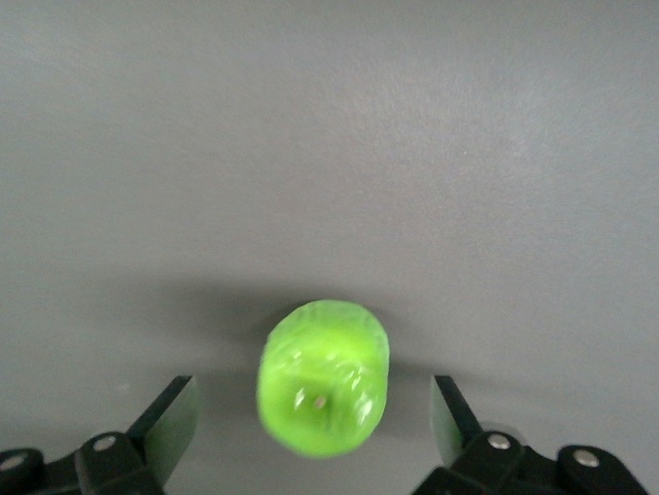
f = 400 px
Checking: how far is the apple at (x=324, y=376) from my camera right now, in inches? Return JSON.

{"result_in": 6.5}

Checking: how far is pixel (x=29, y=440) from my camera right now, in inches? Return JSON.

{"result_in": 10.1}

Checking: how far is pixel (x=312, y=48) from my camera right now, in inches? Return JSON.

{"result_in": 8.8}

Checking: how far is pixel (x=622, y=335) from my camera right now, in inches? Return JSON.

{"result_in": 9.0}

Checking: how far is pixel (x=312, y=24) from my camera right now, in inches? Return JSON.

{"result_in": 8.8}

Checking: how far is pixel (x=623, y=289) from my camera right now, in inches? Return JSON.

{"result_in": 8.9}

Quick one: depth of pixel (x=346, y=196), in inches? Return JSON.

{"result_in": 9.1}

